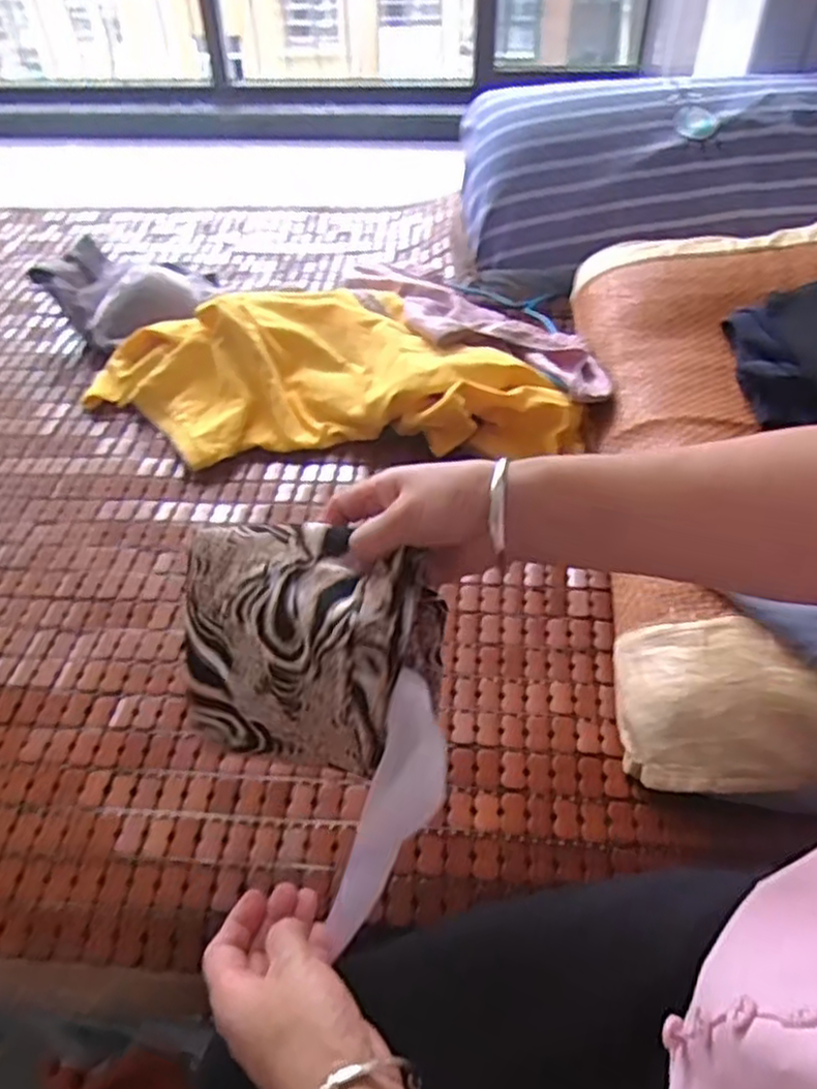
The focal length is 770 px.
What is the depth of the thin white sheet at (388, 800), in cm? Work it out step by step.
Endpoints: (418, 673), (333, 959)
Actual span: about 16.1 cm
Span in pixels = sqrt((418 - 333)^2 + (959 - 673)^2) = 298 px
Depth = focal length * actual span / span in pixels = 770 * 16.1 / 298 = 41.6 cm
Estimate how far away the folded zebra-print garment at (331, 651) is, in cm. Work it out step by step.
Endpoints: (182, 646), (443, 646)
Actual span: about 15.1 cm
Span in pixels = 443 - 182 = 261 px
Depth = focal length * actual span / span in pixels = 770 * 15.1 / 261 = 44.5 cm
